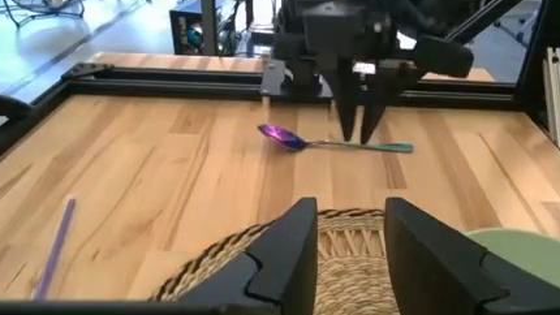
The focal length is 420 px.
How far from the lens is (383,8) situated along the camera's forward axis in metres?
0.353

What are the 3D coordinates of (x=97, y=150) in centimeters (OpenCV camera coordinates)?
(-23.4, -1.0, 56.3)

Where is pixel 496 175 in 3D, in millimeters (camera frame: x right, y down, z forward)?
(273, 22, 508)

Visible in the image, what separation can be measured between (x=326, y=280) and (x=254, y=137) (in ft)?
0.880

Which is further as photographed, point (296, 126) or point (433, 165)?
point (296, 126)

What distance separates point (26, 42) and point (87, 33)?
47.1 centimetres

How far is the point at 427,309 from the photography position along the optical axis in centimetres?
7.5

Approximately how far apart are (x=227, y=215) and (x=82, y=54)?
3.369 m

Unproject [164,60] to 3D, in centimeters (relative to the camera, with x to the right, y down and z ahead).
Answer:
(-21.8, -18.6, 82.1)

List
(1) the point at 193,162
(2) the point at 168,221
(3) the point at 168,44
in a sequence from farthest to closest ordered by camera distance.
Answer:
(3) the point at 168,44, (1) the point at 193,162, (2) the point at 168,221

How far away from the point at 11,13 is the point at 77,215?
466.1 centimetres

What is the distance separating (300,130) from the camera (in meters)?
0.602

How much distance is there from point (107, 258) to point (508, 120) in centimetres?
58.3

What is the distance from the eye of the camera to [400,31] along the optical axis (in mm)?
354

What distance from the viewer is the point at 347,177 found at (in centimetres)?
51.0

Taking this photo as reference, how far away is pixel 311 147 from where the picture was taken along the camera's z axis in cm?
56.6

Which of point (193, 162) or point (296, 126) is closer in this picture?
point (193, 162)

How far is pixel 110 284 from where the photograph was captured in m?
0.378

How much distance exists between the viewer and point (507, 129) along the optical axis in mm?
605

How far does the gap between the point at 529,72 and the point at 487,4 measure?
13.2 centimetres

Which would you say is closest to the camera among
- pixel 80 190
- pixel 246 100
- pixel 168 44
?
pixel 80 190

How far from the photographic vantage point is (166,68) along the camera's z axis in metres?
0.783
